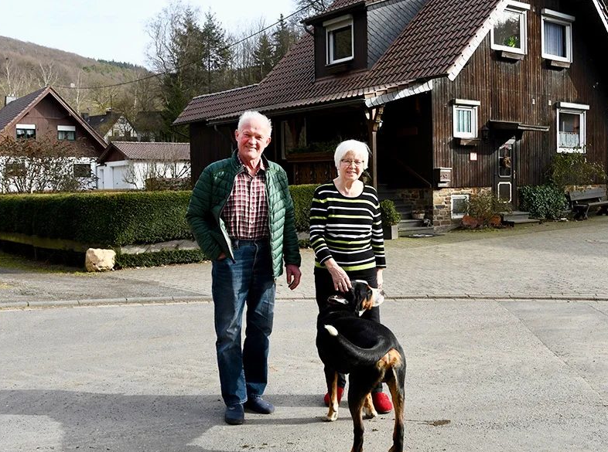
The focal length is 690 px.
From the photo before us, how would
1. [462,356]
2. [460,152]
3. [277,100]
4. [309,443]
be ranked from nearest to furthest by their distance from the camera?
[309,443]
[462,356]
[460,152]
[277,100]

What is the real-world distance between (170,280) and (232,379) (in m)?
6.69

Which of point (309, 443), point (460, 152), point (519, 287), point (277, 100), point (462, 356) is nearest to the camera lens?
point (309, 443)

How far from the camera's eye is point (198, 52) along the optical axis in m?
62.4

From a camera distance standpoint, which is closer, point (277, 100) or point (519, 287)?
point (519, 287)

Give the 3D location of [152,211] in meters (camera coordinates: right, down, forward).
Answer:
(-2.81, -0.27, 12.69)

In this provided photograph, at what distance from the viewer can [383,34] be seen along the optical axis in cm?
2128

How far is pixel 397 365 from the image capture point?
4026 mm

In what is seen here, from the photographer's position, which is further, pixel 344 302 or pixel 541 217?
pixel 541 217

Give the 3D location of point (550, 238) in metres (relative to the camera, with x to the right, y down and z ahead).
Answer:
(6.00, 0.30, 16.77)

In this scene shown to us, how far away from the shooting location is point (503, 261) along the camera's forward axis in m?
13.0

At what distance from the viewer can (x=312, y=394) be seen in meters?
5.30

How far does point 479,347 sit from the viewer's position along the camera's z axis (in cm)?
669

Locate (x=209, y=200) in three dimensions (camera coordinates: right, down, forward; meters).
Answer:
(-0.66, -0.18, 4.78)

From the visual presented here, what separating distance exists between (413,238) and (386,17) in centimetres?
792

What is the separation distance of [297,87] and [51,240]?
12.1 meters

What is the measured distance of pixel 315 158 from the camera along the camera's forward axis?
19540 mm

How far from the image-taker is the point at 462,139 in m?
19.6

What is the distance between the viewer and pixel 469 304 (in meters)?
9.09

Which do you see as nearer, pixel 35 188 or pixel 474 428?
pixel 474 428

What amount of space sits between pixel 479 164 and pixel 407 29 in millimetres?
4905

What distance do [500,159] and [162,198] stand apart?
1193 centimetres

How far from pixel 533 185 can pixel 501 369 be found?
17222mm
